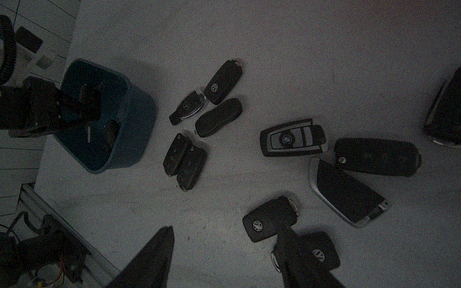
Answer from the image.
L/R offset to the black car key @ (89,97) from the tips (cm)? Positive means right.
-26.4

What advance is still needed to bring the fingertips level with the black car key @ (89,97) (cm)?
25.4

